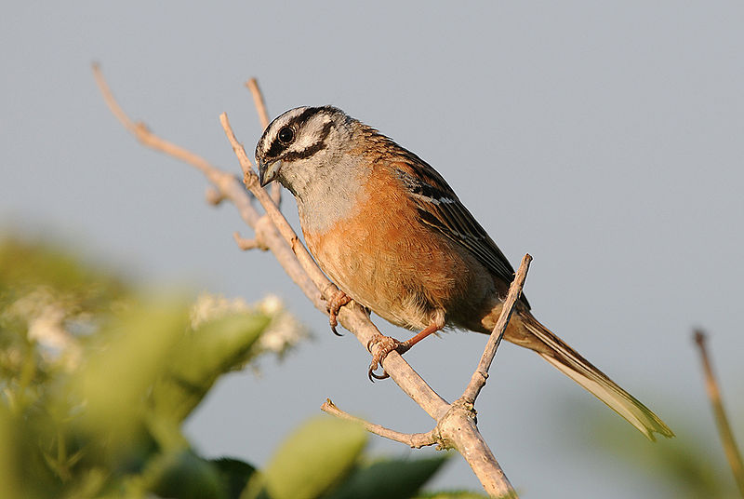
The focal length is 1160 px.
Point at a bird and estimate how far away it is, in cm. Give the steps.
Pixel: (408, 243)
Edges: (267, 128), (669, 437)
Apparent size = √((669 - 267)² + (437 - 128)²) = 507 px
Physical size ≈ 16.8 cm
Depth = focal length · physical size / apparent size = 1160 · 16.8 / 507 = 38.4 cm
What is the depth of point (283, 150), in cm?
38.2
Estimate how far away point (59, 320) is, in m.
0.225
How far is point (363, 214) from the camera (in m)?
0.372
